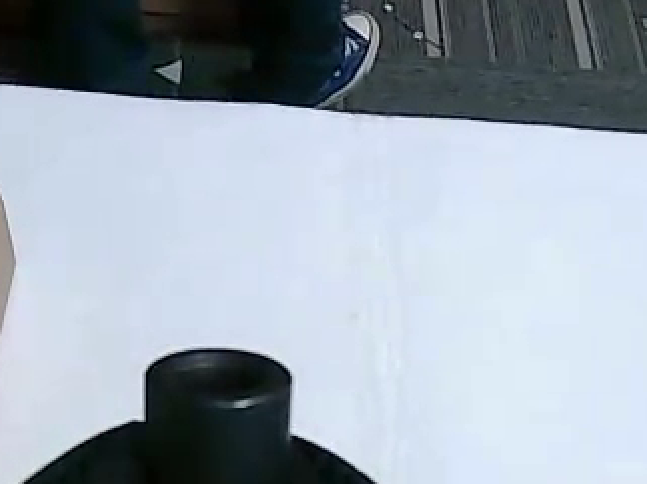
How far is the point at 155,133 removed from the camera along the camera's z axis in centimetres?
38.2

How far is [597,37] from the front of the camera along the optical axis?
1.419m

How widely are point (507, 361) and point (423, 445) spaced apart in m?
0.050

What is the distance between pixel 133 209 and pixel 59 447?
103mm

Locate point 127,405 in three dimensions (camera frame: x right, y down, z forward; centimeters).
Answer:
(-7.0, 5.8, 31.6)

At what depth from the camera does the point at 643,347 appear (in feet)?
1.192

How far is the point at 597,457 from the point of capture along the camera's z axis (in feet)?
1.098

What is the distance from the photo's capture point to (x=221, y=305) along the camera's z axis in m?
0.344

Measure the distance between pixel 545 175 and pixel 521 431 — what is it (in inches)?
4.71

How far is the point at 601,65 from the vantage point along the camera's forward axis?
1.387 meters

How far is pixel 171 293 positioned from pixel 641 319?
0.186m

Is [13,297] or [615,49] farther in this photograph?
[615,49]

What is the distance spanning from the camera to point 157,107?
1.278 feet

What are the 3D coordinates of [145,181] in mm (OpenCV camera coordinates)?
(-73, -25, 369)

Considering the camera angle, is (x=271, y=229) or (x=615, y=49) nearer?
(x=271, y=229)

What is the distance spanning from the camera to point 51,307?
33.2cm

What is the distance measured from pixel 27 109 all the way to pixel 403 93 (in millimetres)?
965

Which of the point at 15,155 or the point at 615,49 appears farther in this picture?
the point at 615,49

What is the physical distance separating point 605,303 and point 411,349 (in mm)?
84

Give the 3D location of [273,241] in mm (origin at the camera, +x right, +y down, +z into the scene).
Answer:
(-20, 0, 363)

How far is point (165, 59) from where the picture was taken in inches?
50.81
